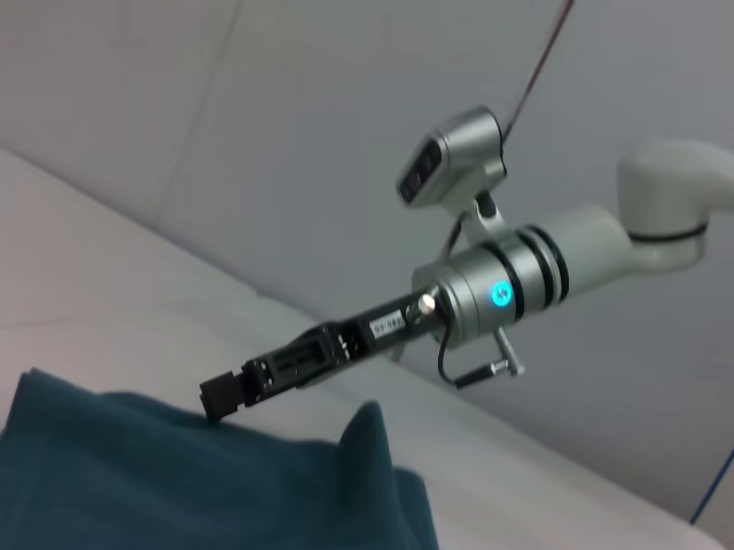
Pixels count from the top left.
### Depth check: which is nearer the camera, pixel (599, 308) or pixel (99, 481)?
pixel (99, 481)

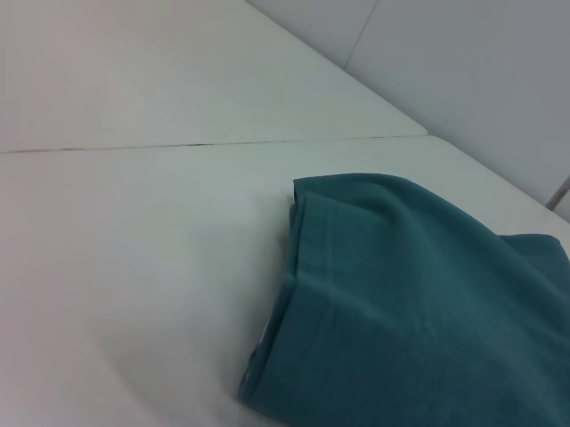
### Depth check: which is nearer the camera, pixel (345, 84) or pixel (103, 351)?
pixel (103, 351)

